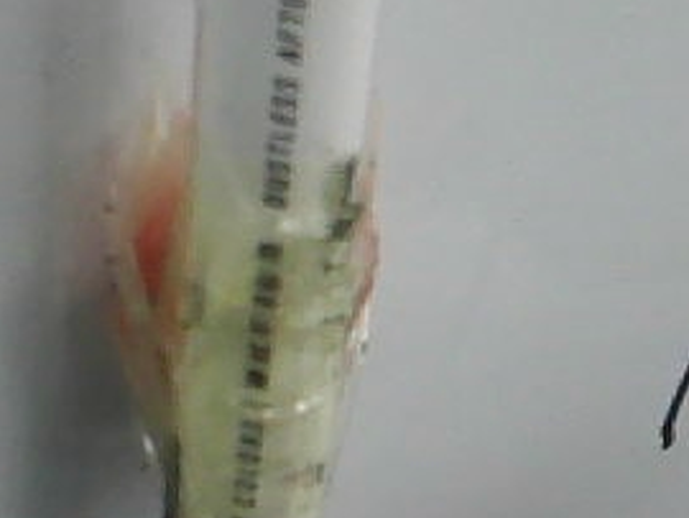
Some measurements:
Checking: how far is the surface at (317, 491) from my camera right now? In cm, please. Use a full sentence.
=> The range from the camera to the surface at (317, 491) is 12.2 cm.
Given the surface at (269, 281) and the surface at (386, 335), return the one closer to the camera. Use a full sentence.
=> Between the surface at (386, 335) and the surface at (269, 281), the nearer to the camera turns out to be the surface at (269, 281).
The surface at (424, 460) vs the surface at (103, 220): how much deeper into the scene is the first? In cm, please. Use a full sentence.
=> From the viewpoint, the surface at (424, 460) is farther than the surface at (103, 220) by approximately 4.4 cm.
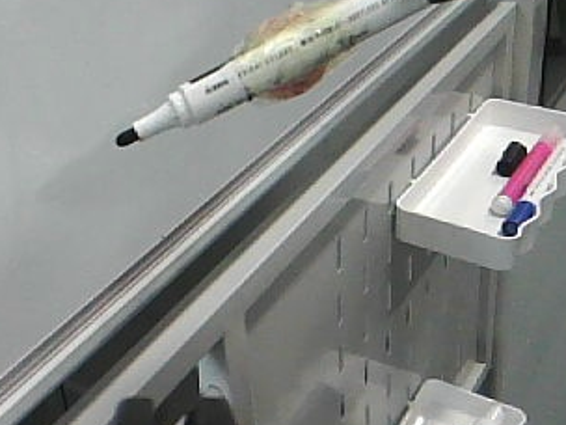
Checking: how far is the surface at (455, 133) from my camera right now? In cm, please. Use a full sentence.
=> The range from the camera to the surface at (455, 133) is 72.4 cm.
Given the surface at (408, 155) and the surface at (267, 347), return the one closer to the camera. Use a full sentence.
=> Between the surface at (267, 347) and the surface at (408, 155), the nearer to the camera turns out to be the surface at (267, 347).
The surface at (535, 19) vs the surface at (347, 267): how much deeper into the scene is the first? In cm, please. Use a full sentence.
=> From the viewpoint, the surface at (535, 19) is farther than the surface at (347, 267) by approximately 20.5 cm.
